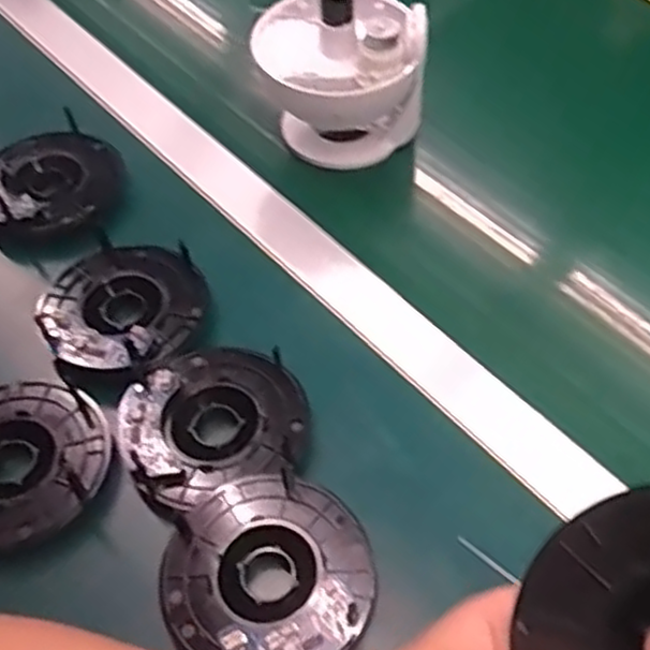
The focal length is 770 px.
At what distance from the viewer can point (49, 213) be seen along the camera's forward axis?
546mm

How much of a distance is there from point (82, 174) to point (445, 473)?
334 mm

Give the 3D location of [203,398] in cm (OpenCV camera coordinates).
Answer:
(-6.9, 4.3, 44.4)

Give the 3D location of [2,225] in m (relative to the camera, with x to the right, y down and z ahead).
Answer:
(-0.215, -0.065, 0.538)

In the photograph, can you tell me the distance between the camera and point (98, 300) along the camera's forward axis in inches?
19.77

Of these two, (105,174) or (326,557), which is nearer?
(326,557)

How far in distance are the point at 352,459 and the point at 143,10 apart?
2.140 ft

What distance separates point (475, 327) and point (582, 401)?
0.119 meters

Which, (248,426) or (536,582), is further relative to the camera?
(248,426)

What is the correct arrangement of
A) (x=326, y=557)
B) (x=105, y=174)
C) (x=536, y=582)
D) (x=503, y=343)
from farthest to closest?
(x=503, y=343) > (x=105, y=174) > (x=326, y=557) > (x=536, y=582)

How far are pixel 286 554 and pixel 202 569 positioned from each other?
4.2 cm

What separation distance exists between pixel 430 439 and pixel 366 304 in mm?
272

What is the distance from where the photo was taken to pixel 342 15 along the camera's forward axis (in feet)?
1.758

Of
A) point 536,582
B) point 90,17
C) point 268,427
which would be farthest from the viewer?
point 90,17

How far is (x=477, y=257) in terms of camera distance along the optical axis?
678 mm

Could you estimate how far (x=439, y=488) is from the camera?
1.409ft

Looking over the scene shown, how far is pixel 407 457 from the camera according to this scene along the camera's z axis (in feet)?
1.437

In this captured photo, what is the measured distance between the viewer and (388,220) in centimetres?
67.1

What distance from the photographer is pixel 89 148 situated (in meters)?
0.579

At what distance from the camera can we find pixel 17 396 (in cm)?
45.2

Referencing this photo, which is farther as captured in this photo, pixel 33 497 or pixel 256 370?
pixel 256 370

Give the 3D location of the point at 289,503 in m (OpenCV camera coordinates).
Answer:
(-0.018, 0.093, 0.398)

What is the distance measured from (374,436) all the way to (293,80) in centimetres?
25.8
